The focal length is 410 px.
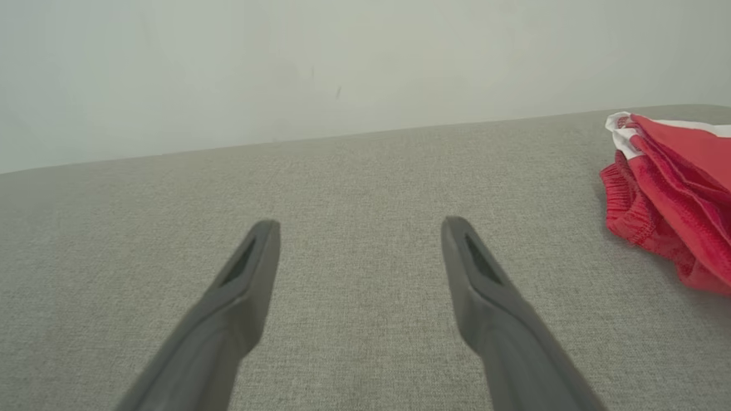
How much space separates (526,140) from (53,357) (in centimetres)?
40.8

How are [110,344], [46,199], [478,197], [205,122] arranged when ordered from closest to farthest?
[110,344] < [478,197] < [46,199] < [205,122]

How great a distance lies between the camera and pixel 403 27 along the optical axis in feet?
1.88

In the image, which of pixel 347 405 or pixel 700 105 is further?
pixel 700 105

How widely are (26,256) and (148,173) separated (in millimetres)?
144

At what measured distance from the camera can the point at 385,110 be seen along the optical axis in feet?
2.08

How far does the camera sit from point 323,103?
0.64 m

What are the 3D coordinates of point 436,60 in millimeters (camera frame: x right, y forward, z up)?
(102, 588, 210)

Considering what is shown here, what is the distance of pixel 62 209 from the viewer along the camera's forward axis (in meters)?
0.40

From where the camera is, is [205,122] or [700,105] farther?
[205,122]

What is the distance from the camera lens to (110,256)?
0.32 meters

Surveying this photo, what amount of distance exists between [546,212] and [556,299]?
8.2 cm

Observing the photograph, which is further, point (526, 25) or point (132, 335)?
point (526, 25)

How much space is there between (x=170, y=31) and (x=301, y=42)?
0.658ft

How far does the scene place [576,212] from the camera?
28.0 centimetres

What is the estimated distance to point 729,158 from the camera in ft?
0.79

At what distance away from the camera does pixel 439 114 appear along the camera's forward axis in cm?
62.7

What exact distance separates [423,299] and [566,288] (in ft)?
0.27

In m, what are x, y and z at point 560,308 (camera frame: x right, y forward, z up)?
(0.107, 0.218, -0.057)

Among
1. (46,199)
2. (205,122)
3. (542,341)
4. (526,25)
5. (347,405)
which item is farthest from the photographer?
(205,122)

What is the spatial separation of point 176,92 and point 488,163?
53.4 centimetres

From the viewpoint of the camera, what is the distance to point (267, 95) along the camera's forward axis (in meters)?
0.65

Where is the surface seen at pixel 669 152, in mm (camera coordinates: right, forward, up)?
(179, 232, 32)
